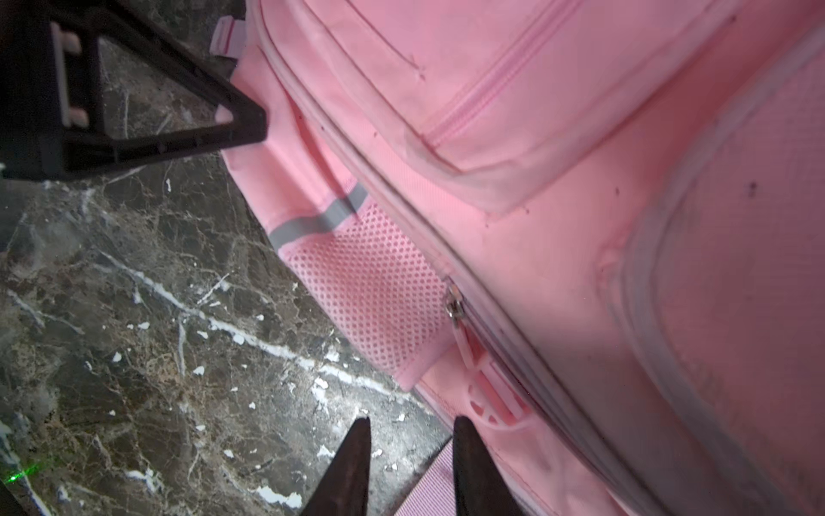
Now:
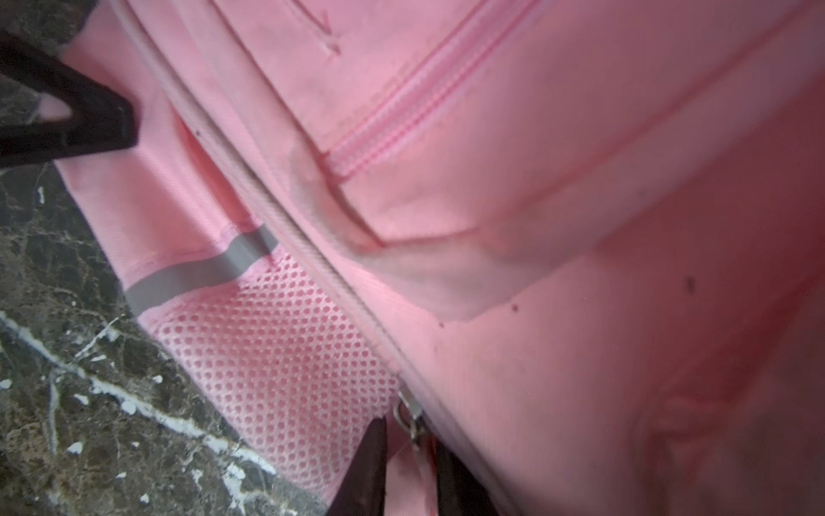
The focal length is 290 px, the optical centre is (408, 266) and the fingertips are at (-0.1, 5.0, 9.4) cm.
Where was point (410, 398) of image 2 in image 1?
[456, 291]
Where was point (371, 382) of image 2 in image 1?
[427, 300]
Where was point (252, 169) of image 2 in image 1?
[359, 150]
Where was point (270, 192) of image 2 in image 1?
[371, 164]
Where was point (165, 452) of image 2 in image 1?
[267, 371]
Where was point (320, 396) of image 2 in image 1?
[392, 308]
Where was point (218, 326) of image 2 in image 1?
[325, 258]
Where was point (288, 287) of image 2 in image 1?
[368, 235]
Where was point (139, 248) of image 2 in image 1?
[276, 205]
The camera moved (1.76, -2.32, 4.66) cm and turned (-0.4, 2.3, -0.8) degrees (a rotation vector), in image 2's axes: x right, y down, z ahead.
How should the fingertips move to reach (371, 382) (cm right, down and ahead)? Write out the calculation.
In image 1: (427, 300)
Lens distortion: small
Without the rotation = (427, 300) rotated by (0.4, -2.3, 0.8) degrees = (415, 298)
Parallax in y = 298 - 382 = -84 px
Pixels from centre = 298 - 266 = 32 px
Depth = (focal length * move down - pixels from centre * move ahead) / parallax = (290 * (-2.32) - 32 * 4.66) / (-84) = (-672.8 - 149.12) / (-84) = -821.92 / (-84) = 9.8 cm
Right of the camera: about -1.2 cm
Down from the camera: about 3.6 cm
Offset = (right, down, depth) - fingertips = (-1.2, 3.6, 9.8) - (-0.1, 5.0, 9.4) = (-1.1, -1.4, 0.4) cm
Would the fingertips close on that exact spot? maybe
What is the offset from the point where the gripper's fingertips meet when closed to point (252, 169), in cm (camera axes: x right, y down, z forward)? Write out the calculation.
In image 1: (359, 150)
Lens distortion: small
Without the rotation = (359, 150) rotated by (0.4, -2.3, 0.8) degrees = (348, 146)
Parallax in x = 348 - 252 = 96 px
Pixels from centre = 348 - 408 = -60 px
Depth = (focal length * move right - pixels from centre * move ahead) / parallax = (290 * 1.76 - (-60) * 4.66) / 96 = (510.4 - (-279.6)) / 96 = 790 / 96 = 8.2 cm
Right of the camera: about -4.4 cm
Down from the camera: about -2.6 cm
Offset = (right, down, depth) - fingertips = (-4.4, -2.6, 8.2) - (-0.1, 5.0, 9.4) = (-4.3, -7.6, -1.2) cm
Would the fingertips close on that exact spot? no
